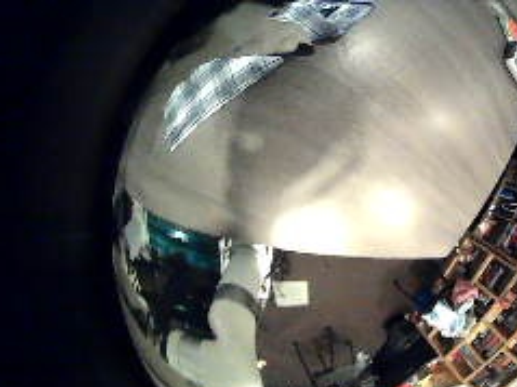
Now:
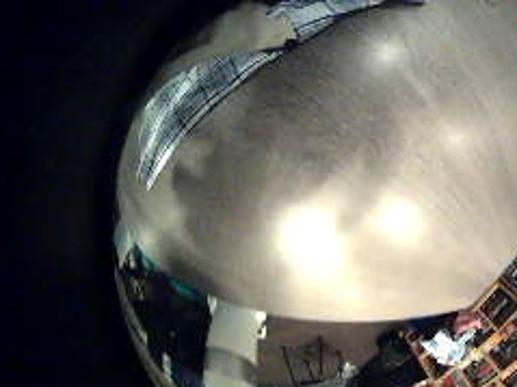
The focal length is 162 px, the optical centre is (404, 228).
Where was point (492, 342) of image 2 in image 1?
[494, 312]
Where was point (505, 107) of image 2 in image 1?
[421, 79]
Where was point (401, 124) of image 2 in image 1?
[342, 106]
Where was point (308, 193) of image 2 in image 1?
[294, 151]
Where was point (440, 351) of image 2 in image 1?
[442, 322]
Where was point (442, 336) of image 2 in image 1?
[441, 307]
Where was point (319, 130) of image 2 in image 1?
[297, 117]
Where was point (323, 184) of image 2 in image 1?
[302, 145]
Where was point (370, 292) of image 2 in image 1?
[343, 225]
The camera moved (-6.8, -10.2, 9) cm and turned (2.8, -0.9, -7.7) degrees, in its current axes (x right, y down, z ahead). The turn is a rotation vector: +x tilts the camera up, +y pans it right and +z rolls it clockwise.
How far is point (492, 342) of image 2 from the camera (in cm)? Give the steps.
Same point in image 1: (494, 312)
Lens distortion: too large to triangulate
Depth ≈ 140.6 cm
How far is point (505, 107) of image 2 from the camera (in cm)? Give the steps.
Same point in image 1: (421, 79)
Lens distortion: too large to triangulate
Depth ≈ 17.3 cm
